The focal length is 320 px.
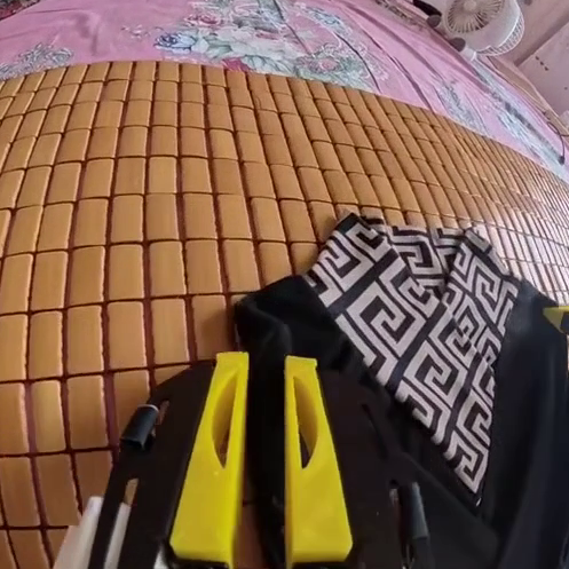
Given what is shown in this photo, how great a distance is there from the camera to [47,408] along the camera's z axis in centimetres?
14.3

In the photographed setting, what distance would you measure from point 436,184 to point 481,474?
0.30 m

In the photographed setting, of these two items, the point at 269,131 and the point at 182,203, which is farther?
the point at 269,131

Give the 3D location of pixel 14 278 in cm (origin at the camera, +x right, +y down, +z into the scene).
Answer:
(-17.7, -1.3, 16.8)

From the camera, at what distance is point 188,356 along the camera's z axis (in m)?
0.18

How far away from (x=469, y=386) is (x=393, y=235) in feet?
0.47

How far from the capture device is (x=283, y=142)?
29.8 centimetres

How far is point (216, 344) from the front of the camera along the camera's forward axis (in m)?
0.19

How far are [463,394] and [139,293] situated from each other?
0.25 meters

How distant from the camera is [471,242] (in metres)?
0.30

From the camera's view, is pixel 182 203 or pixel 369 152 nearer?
pixel 182 203

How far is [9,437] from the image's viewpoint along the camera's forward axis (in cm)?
12.7

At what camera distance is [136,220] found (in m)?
0.21

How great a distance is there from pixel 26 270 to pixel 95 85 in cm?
22.3

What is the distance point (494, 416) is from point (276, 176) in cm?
27.8

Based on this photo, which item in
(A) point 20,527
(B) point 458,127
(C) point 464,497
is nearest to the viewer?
(A) point 20,527

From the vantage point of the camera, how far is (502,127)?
1.847 ft

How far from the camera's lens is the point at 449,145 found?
40.7 centimetres

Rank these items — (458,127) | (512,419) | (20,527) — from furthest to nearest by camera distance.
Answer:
(458,127) > (512,419) > (20,527)

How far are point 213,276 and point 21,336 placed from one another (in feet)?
0.43

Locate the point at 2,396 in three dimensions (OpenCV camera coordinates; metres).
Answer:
(-0.166, 0.057, 0.136)

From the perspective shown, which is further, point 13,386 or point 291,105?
point 291,105

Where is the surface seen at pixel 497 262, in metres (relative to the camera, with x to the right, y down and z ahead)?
(0.221, -0.032, 0.298)
